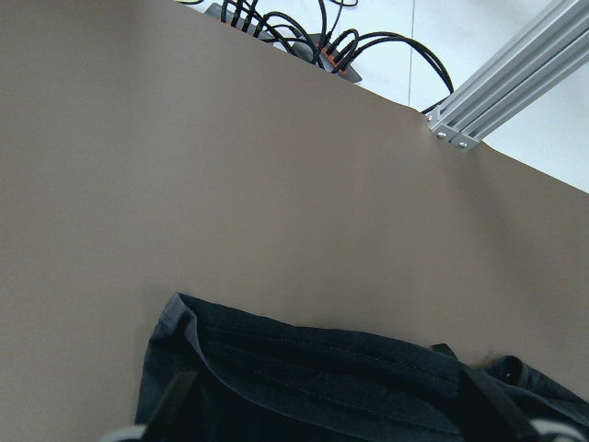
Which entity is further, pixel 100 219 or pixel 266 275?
pixel 266 275

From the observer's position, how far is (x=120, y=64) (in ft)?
1.30

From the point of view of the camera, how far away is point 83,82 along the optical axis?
1.229ft

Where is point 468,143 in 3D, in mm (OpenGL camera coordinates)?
(216, 99, -532)

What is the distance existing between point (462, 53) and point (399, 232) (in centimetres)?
49.1

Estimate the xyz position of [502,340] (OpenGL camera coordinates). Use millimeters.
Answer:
(216, -122, -445)

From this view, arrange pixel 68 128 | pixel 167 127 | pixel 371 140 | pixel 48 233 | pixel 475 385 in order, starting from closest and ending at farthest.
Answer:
pixel 475 385, pixel 48 233, pixel 68 128, pixel 167 127, pixel 371 140

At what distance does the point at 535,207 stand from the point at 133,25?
1.735 feet

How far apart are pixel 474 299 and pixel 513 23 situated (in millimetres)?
741

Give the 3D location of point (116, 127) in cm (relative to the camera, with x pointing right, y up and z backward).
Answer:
(-15.4, 8.3, -37.0)

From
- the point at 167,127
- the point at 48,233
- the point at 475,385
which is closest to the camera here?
the point at 475,385

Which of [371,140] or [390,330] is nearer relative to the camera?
[390,330]

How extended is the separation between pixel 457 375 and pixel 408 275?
101mm

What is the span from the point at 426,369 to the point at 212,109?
31.5 centimetres

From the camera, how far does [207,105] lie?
16.44 inches

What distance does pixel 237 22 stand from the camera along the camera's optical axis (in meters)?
0.53

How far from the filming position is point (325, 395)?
33.5cm

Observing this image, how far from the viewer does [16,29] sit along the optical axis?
0.37 metres

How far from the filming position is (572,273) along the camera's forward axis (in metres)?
0.54

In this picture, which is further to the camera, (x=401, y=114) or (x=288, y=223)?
(x=401, y=114)

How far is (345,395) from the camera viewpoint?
0.34 meters

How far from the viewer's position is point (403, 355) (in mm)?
381

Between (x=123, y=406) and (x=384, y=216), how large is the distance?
29.7 cm
